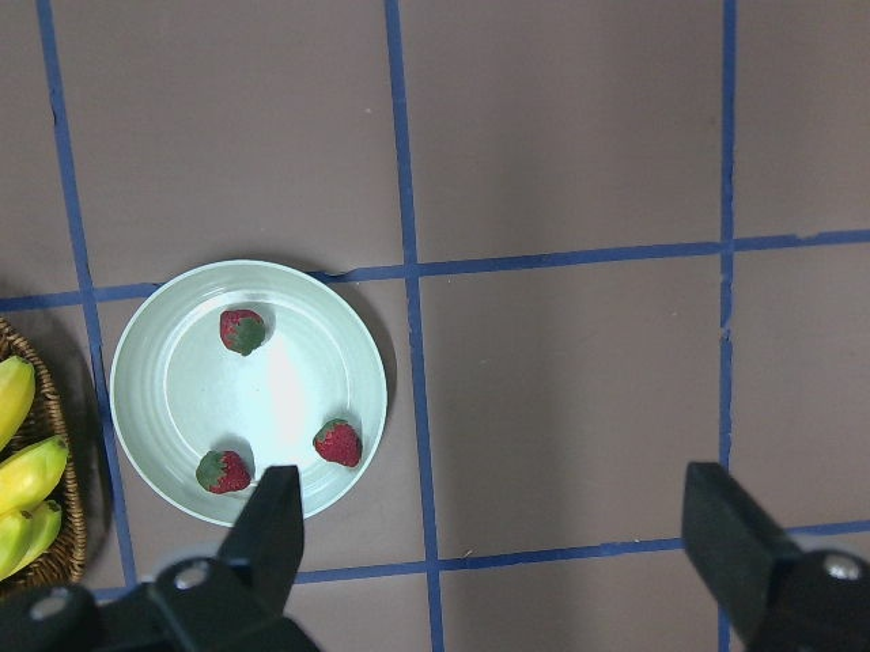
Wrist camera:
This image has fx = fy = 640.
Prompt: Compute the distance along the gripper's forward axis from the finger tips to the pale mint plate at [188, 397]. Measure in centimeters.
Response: Roughly 29.8 centimetres.

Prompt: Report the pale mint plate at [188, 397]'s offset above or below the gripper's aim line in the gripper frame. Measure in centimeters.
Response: The up/down offset of the pale mint plate at [188, 397] from the tool axis, in the gripper's frame, is 8.0 centimetres down.

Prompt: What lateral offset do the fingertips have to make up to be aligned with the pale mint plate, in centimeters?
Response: 21.0 centimetres left to line up with the pale mint plate.

